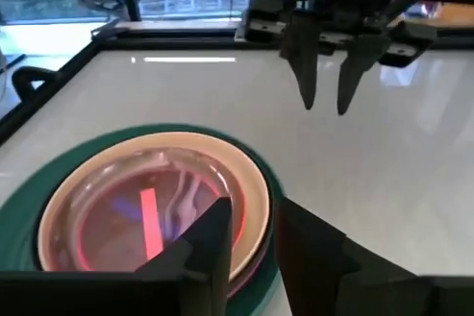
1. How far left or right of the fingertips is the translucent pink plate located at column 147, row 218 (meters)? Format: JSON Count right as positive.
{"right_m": -0.074}
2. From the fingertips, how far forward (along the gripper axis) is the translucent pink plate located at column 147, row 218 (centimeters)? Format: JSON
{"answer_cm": 13.5}
